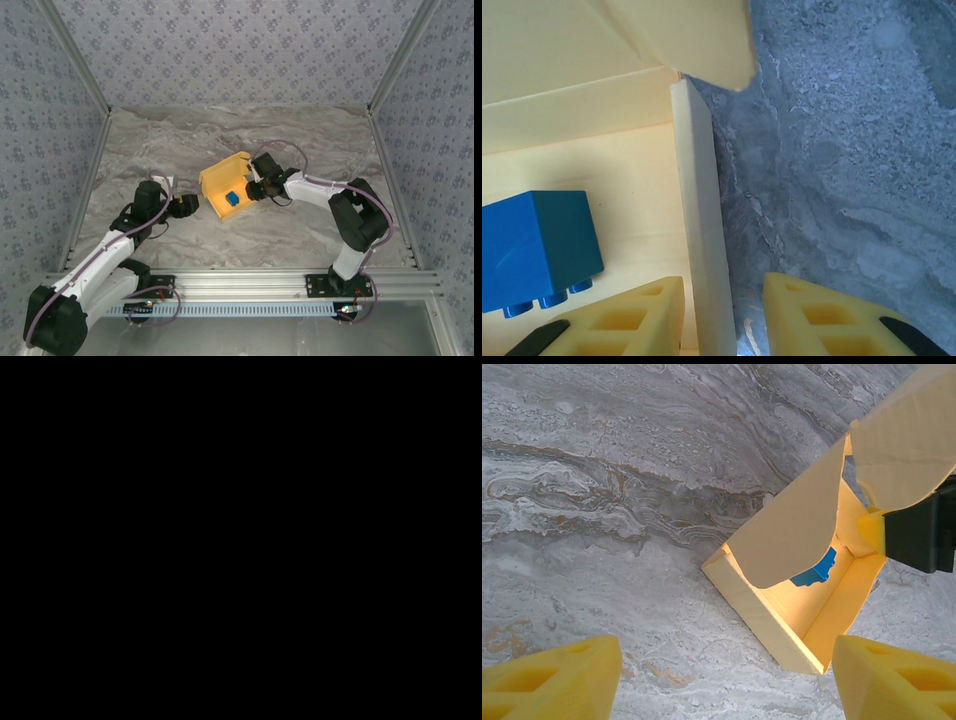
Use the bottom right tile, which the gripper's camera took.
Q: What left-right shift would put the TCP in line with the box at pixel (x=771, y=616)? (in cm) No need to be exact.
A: Right: 3 centimetres.
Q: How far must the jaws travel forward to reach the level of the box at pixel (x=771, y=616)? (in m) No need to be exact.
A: Roughly 0.08 metres.
